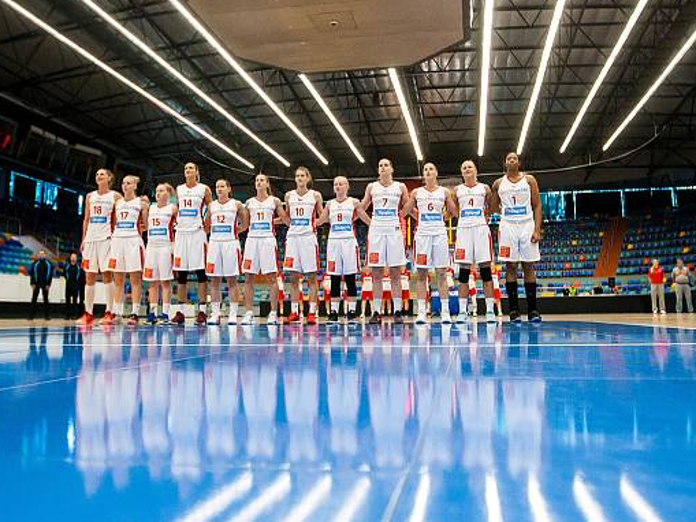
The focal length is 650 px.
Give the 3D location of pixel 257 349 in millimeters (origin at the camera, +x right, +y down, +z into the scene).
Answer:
(-476, 462, 3464)

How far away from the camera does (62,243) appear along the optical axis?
24159 millimetres

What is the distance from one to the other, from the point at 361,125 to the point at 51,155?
1099 centimetres

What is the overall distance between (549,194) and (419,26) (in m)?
23.6

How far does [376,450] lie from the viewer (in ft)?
3.18

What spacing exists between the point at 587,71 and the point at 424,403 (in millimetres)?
19900

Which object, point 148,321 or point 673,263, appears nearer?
point 148,321

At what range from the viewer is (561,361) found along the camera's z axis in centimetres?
248

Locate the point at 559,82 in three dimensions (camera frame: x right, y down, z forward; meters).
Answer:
(6.22, -5.25, 18.70)

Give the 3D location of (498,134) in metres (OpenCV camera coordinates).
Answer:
(5.97, -5.03, 25.42)

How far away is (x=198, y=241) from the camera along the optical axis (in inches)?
295

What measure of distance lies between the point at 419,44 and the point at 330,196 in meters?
19.8

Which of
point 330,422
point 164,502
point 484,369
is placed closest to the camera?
point 164,502

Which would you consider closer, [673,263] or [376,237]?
[376,237]

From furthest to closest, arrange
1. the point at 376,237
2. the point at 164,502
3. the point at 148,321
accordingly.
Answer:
the point at 148,321
the point at 376,237
the point at 164,502

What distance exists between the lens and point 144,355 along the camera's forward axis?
2.95 m

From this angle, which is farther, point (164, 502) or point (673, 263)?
point (673, 263)

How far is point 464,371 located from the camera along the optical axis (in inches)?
84.8

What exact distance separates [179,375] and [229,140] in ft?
75.2

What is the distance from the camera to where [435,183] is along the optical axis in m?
7.00

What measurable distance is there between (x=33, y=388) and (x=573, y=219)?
30.8m

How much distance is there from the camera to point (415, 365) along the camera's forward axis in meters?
2.37

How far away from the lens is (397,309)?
25.4ft
